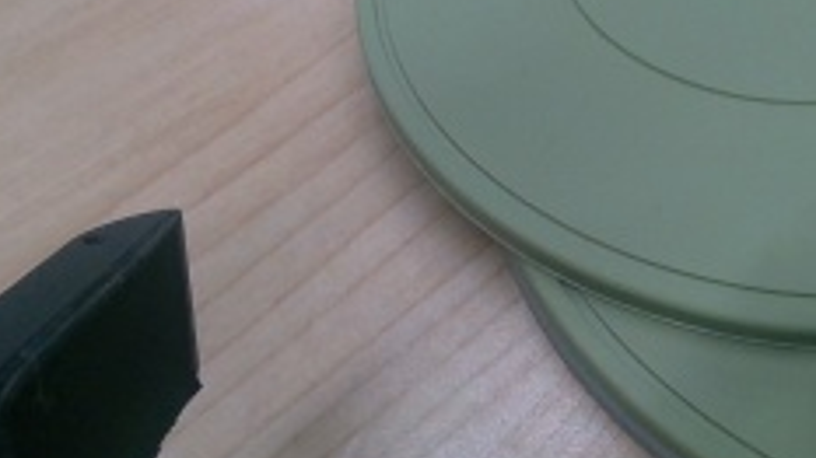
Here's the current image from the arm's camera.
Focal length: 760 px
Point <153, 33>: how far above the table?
0.0 centimeters

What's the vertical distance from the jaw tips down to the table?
1.6 centimeters

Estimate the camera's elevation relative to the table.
11.6 centimeters

